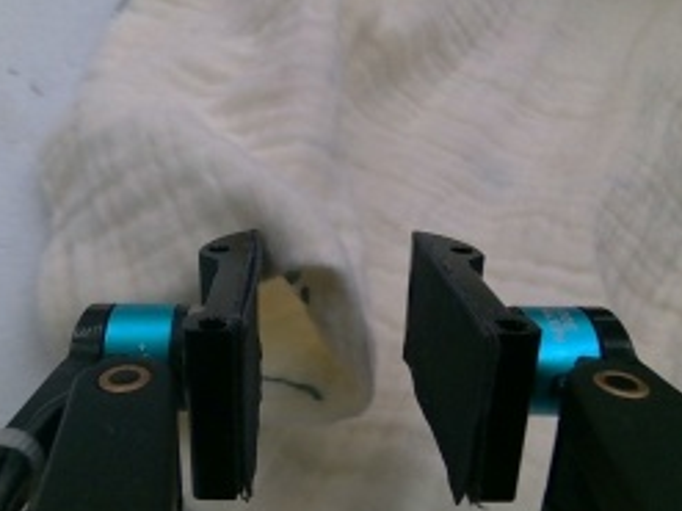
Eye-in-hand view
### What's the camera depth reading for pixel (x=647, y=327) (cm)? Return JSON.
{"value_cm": 17.3}

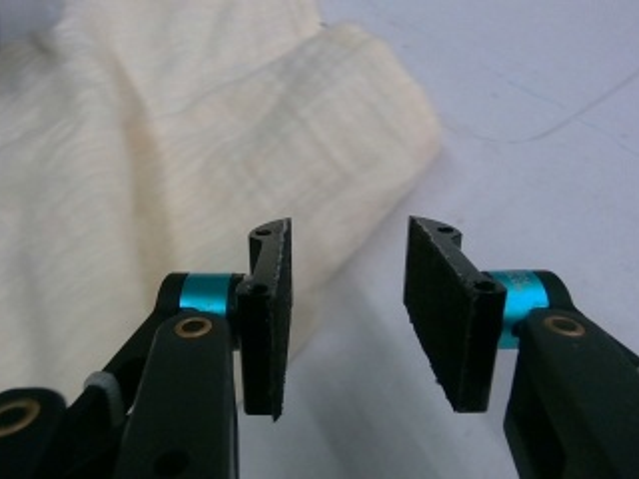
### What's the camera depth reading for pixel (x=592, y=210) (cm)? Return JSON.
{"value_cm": 15.1}

